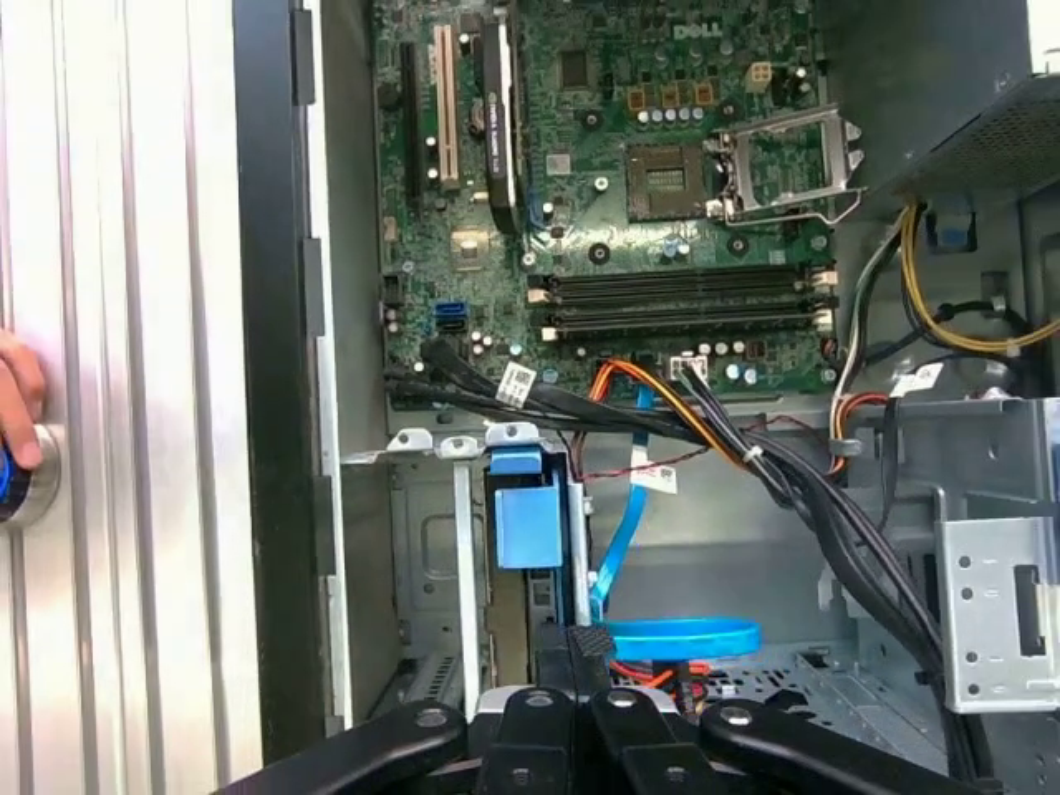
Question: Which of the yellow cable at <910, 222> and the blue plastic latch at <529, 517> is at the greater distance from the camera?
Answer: The yellow cable.

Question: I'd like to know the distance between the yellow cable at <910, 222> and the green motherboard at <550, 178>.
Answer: I'd say 18.8 cm.

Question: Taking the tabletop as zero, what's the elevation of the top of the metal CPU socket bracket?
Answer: Its top is 3.9 cm up.

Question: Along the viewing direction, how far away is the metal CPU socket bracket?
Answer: Roughly 35.2 cm from the viewpoint.

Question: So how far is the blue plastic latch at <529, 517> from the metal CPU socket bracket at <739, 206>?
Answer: approx 22.8 cm

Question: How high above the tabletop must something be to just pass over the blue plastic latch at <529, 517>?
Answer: Its top is 16.1 cm up.

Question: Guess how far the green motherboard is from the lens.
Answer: 36.1 cm or so.

